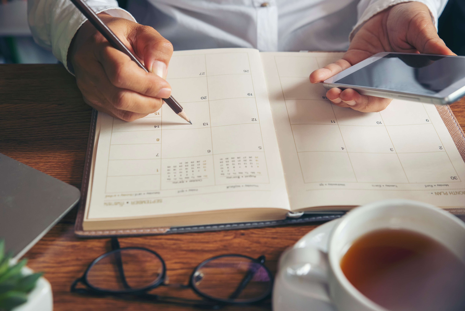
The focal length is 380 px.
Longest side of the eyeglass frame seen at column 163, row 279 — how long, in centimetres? About 13.4 centimetres
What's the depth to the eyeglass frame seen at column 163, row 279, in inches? About 10.3 inches
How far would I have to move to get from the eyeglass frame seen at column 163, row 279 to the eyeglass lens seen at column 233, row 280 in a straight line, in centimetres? About 4.9 centimetres
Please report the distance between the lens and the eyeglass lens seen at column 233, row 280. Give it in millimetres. About 264 millimetres
